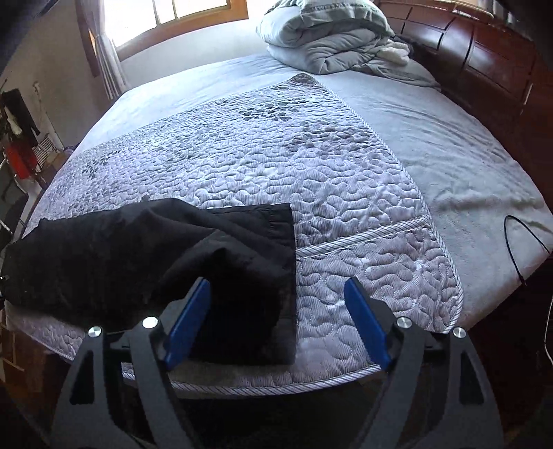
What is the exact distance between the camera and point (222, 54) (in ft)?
4.555

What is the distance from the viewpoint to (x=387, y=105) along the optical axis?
1.605 ft

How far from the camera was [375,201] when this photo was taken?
284mm

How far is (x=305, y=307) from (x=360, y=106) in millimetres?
529

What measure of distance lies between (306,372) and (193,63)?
2198 millimetres

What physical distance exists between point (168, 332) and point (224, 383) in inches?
6.22

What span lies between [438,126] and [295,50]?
0.686m

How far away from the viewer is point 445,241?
241mm

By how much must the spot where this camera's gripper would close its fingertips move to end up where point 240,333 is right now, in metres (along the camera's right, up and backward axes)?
(-0.039, -0.070, -0.062)

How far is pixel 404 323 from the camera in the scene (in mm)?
70

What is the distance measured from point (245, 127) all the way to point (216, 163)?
0.146 m

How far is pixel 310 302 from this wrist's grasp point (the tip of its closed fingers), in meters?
0.111

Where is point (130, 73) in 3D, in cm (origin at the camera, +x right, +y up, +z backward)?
(-142.0, 147.8, -124.9)

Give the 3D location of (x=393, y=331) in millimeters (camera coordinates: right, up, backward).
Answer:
(46, -42, -70)

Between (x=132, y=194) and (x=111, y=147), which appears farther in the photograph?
(x=111, y=147)

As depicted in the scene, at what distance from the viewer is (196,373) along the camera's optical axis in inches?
7.09

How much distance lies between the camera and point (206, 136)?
460 mm

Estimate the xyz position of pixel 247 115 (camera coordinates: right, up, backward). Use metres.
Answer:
(-0.083, 0.294, -0.504)

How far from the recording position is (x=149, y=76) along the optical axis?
135.4 centimetres

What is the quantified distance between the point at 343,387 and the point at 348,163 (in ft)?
1.073

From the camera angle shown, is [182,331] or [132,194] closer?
[182,331]

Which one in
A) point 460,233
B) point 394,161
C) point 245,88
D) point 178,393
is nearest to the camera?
point 178,393

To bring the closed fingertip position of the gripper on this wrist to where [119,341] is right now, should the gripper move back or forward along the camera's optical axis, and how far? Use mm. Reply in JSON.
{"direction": "back", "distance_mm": 69}

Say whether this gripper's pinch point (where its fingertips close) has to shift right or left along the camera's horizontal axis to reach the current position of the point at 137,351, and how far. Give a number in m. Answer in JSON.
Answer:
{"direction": "left", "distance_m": 0.052}

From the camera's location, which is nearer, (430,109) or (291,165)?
(291,165)

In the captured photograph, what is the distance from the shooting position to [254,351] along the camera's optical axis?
0.611 ft

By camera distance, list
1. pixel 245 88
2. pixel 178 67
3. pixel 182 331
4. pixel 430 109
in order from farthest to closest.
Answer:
pixel 178 67 > pixel 245 88 > pixel 430 109 > pixel 182 331
